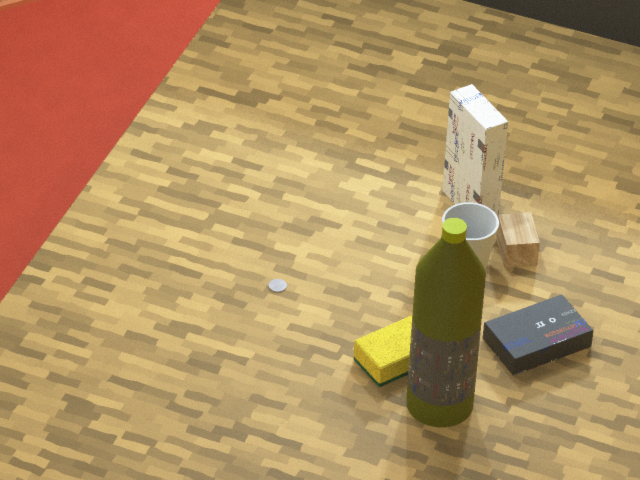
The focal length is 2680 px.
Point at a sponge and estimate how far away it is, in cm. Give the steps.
Location: (385, 352)
Opposite edges: (379, 329), (400, 377)
Apparent span = sqrt((400 - 379)^2 + (377 - 329)^2) = 52 px
Real span: about 7.0 cm
Distance from the camera = focal length * real span / apparent span = 2680 * 7.0 / 52 = 360.8 cm
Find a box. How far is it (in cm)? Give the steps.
Location: (474, 150)
Opposite edges: (471, 202), (480, 93)
Apparent span = sqrt((480 - 471)^2 + (202 - 93)^2) = 109 px
Real span: about 15.9 cm
Distance from the camera = focal length * real span / apparent span = 2680 * 15.9 / 109 = 390.9 cm
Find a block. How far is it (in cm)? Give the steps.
Location: (517, 240)
Opposite edges: (516, 213), (519, 266)
Apparent span = sqrt((519 - 516)^2 + (266 - 213)^2) = 53 px
Real span: about 7.5 cm
Distance from the camera = focal length * real span / apparent span = 2680 * 7.5 / 53 = 379.2 cm
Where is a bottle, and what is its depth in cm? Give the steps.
Location: (445, 330)
Opposite edges: (412, 320), (480, 325)
Apparent span = sqrt((480 - 412)^2 + (325 - 320)^2) = 68 px
Real span: about 8.6 cm
Distance from the camera = focal length * real span / apparent span = 2680 * 8.6 / 68 = 338.9 cm
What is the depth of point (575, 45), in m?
4.07
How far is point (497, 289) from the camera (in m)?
3.66
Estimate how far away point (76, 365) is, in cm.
353.0
